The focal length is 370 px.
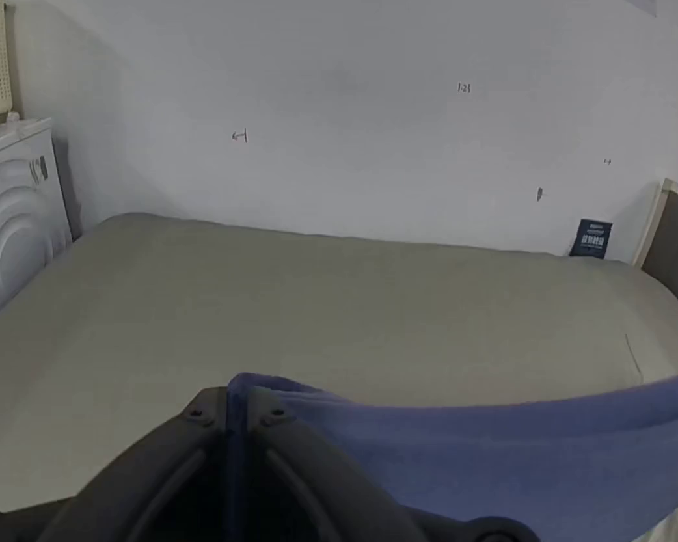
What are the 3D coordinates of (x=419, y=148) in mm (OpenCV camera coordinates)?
(248, -350, 1041)

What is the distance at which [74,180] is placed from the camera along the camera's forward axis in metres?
1.04

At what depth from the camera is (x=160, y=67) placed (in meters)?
0.87

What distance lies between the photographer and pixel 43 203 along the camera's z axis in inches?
32.99

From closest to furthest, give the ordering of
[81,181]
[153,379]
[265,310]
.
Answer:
[153,379] → [265,310] → [81,181]

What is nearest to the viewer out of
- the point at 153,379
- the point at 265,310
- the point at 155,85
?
the point at 153,379

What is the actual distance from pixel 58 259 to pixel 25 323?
26.1 cm

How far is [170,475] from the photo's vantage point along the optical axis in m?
0.07

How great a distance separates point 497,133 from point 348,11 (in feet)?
1.82

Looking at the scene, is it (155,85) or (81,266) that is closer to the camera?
(81,266)

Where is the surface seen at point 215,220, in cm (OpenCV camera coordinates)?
(-39.4, -16.1, 113.1)

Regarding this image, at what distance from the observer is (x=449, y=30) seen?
86.4 centimetres

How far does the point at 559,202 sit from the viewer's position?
3.769ft

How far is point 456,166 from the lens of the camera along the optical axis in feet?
3.52

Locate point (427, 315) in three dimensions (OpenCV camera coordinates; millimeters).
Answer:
(201, 100, 821)

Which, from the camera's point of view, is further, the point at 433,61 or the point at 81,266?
the point at 433,61

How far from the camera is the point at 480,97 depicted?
0.97m

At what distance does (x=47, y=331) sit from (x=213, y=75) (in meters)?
0.80

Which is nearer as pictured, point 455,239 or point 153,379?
point 153,379

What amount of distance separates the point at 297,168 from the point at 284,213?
0.501 feet

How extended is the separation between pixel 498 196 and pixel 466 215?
0.413 ft

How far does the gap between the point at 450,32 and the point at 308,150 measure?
543mm

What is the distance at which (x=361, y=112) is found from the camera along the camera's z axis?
3.221 feet
